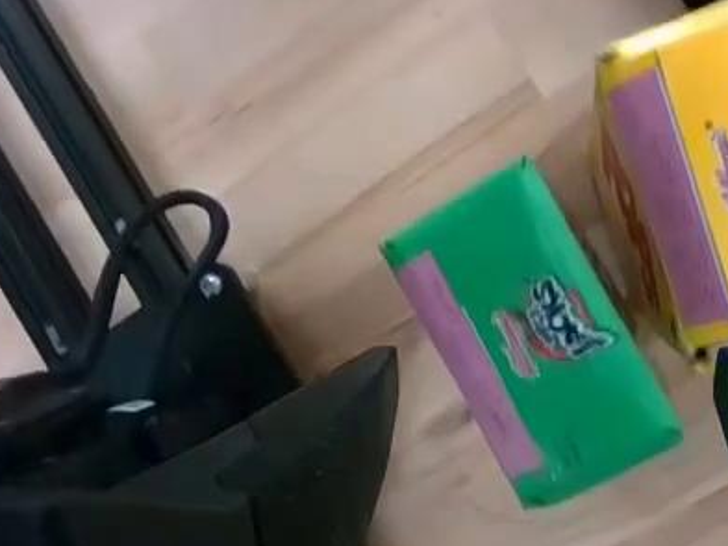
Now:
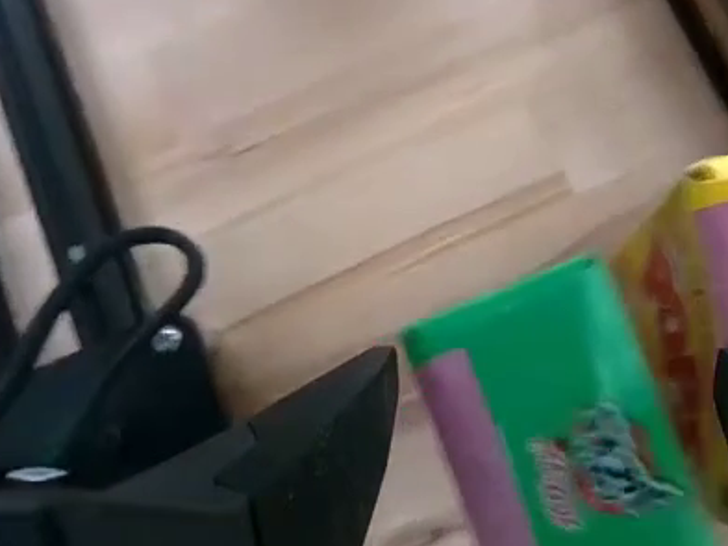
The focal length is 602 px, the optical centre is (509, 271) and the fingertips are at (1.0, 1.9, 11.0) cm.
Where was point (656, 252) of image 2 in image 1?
[605, 137]
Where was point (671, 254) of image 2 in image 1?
[612, 136]
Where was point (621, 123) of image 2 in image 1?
[578, 22]
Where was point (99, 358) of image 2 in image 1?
[158, 309]
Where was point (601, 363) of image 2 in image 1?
[543, 245]
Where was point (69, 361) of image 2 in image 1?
[135, 317]
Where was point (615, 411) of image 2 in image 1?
[552, 281]
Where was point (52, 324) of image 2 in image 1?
[115, 291]
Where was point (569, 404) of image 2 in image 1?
[520, 281]
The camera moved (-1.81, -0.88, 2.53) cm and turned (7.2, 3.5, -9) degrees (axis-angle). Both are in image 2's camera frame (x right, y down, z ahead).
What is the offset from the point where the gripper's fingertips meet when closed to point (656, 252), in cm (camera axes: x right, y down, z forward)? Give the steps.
In image 1: (605, 137)
Lens distortion: small
With the camera's turn undone = (605, 137) rotated by (-7.2, -3.5, 9) degrees = (580, 228)
Disparity in x = 580 - 656 = -76 px
Pixels from centre = 580 - 509 = 71 px
Depth = (focal length * move right - pixels from centre * move ahead) / disparity = (602 * (-1.81) - 71 * 2.53) / (-76) = (-1089.62 - 179.63) / (-76) = -1269.25 / (-76) = 16.7 cm
Right of the camera = (x - centre x) * depth / focal length = (656 - 509) * 16.7 / 602 = 4.1 cm
Down from the camera = (y - centre y) * depth / focal length = (252 - 271) * 16.7 / 602 = -0.5 cm
From the fingertips = (right, down, depth) - fingertips = (4.1, -0.5, 16.7) - (1.0, 1.9, 11.0) = (3.1, -2.4, 5.7) cm
Is that point where the fingertips would close? no
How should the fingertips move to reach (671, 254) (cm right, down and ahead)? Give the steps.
In image 1: (612, 136)
Lens distortion: small
With the camera's turn undone = (612, 136) rotated by (-7.2, -3.5, 9) degrees = (586, 229)
Disparity in x = 586 - 671 = -85 px
Pixels from centre = 586 - 509 = 77 px
Depth = (focal length * move right - pixels from centre * move ahead) / disparity = (602 * (-1.81) - 77 * 2.53) / (-85) = (-1089.62 - 194.81) / (-85) = -1284.43 / (-85) = 15.1 cm
Right of the camera = (x - centre x) * depth / focal length = (671 - 509) * 15.1 / 602 = 4.1 cm
Down from the camera = (y - centre y) * depth / focal length = (254 - 271) * 15.1 / 602 = -0.4 cm
From the fingertips = (right, down, depth) - fingertips = (4.1, -0.4, 15.1) - (1.0, 1.9, 11.0) = (3.1, -2.3, 4.1) cm
Is that point where the fingertips would close? no
